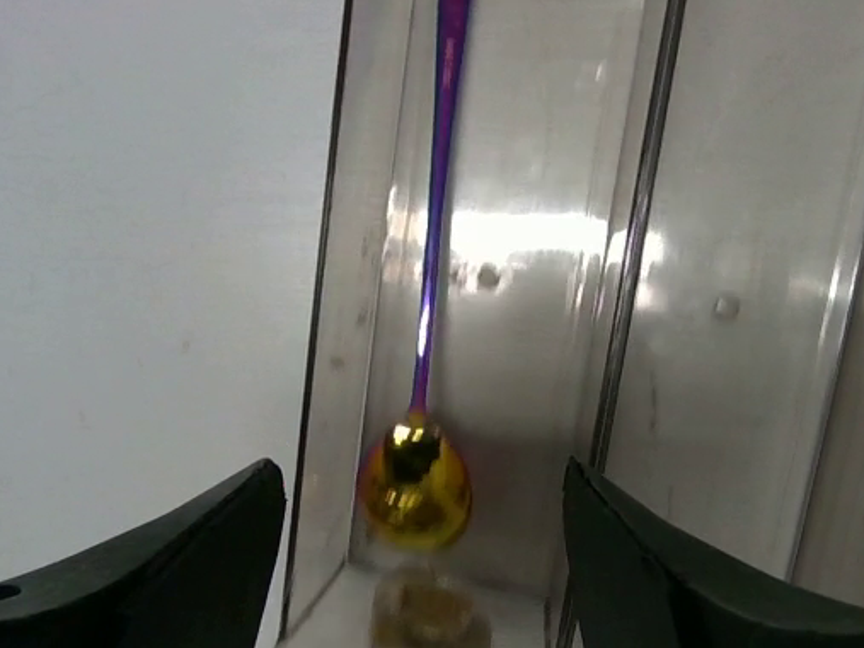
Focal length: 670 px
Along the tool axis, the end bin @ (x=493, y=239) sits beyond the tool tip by 10cm.
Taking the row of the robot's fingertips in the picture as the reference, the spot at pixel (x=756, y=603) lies below it.
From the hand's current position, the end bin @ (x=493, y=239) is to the right.
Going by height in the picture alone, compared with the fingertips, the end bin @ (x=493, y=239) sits higher.
